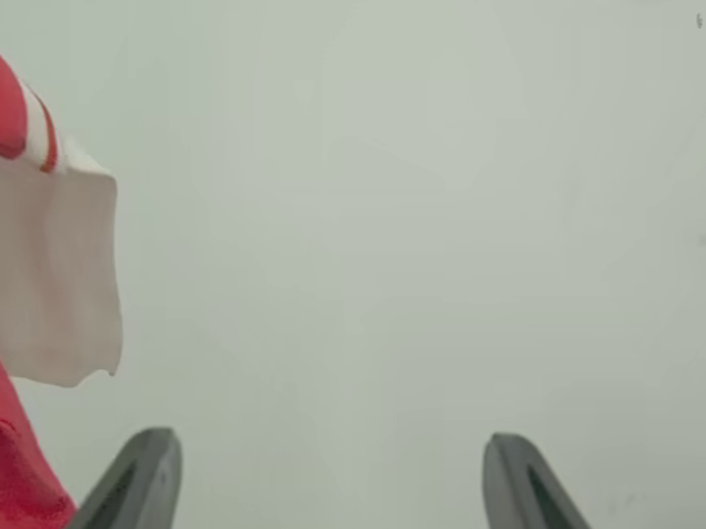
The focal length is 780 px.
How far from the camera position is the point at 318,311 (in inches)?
26.47

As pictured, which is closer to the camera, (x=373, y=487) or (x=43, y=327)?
(x=43, y=327)

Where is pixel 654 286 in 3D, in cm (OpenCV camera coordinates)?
(23.5, 1.8, 61.1)

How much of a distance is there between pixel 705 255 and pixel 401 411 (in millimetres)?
275

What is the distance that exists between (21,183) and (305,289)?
1.501ft

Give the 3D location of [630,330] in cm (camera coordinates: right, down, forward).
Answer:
(22.2, 5.4, 62.2)

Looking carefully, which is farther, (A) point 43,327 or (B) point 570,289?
(B) point 570,289

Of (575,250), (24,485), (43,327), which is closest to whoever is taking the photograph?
(24,485)

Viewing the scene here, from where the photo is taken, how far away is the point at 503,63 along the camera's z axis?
598mm

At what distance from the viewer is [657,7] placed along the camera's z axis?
569 millimetres

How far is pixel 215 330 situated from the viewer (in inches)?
27.39

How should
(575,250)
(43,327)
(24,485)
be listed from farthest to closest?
(575,250), (43,327), (24,485)

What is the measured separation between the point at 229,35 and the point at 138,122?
10.6 centimetres

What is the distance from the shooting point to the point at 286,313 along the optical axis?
678 mm

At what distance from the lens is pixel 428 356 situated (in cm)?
66.2

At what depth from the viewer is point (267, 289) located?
2.220 feet

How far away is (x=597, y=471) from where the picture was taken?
0.656 m

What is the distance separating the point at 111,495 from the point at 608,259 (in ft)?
1.871

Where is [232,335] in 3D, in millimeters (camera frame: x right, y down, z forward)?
(-110, 64, 694)

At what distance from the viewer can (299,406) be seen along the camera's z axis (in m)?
0.699

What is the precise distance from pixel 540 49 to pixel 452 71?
0.211ft

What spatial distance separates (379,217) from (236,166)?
0.125 metres

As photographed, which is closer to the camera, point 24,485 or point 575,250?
point 24,485
